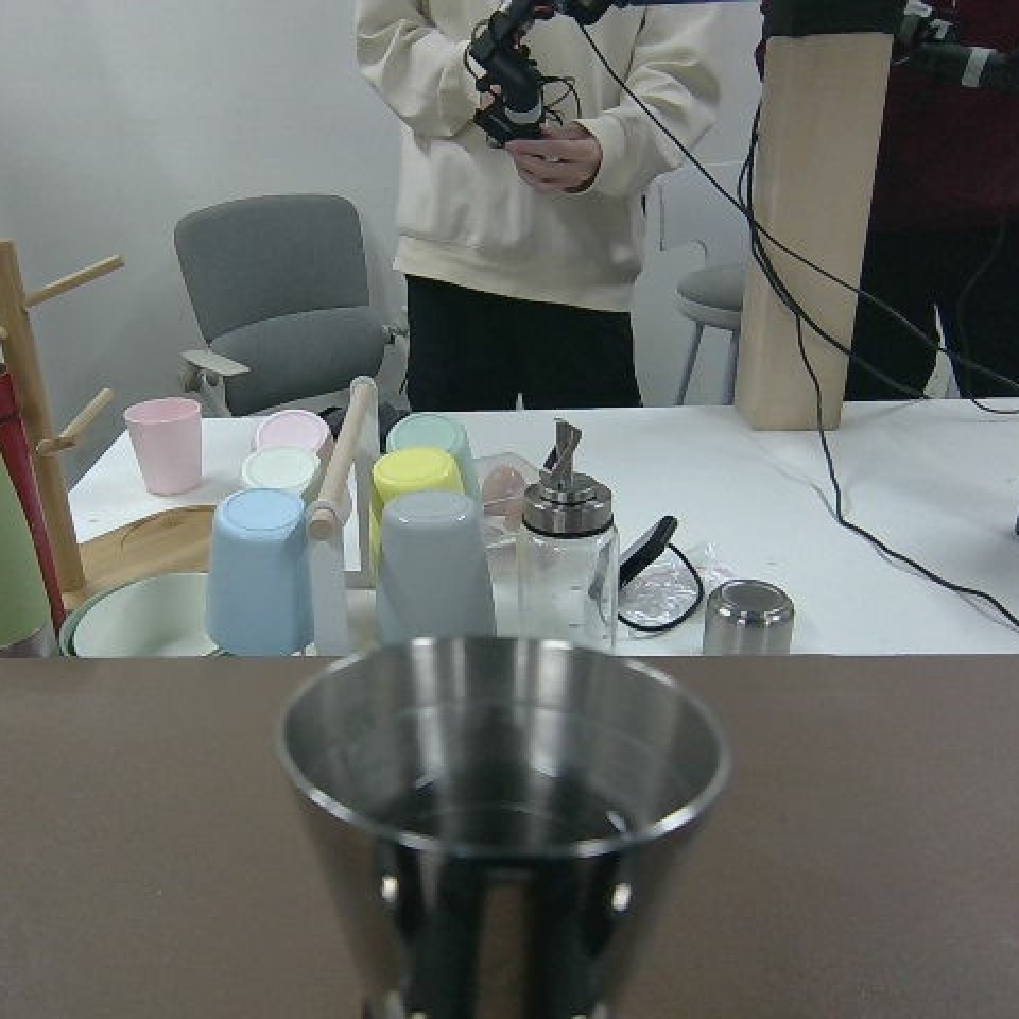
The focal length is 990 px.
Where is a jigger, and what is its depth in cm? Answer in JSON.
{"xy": [506, 795], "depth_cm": 23.9}
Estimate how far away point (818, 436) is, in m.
1.057
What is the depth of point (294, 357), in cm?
209.2
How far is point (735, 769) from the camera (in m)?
0.435
